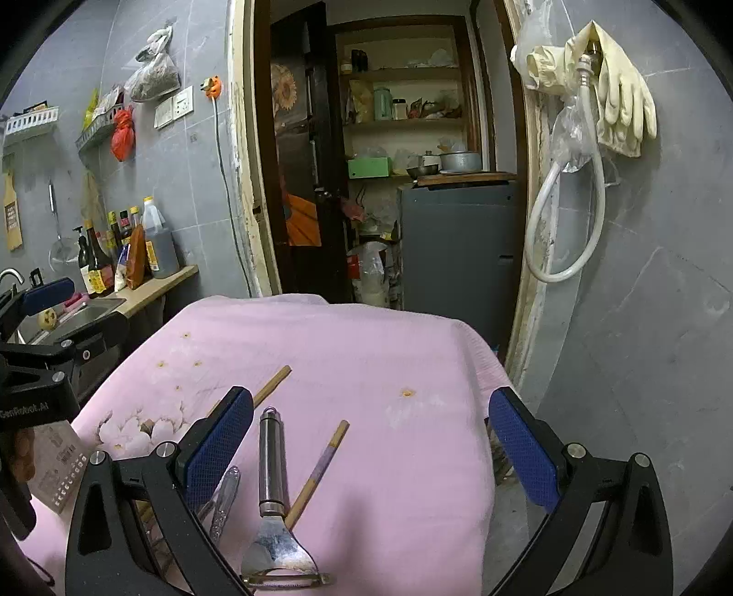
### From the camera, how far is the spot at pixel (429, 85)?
54.8 inches.

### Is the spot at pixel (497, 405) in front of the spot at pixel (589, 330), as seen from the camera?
Yes.

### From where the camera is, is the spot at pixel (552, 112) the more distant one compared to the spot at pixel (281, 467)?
Yes.

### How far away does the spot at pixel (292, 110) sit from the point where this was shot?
44.8 inches.

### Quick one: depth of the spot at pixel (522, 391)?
29.5 inches.

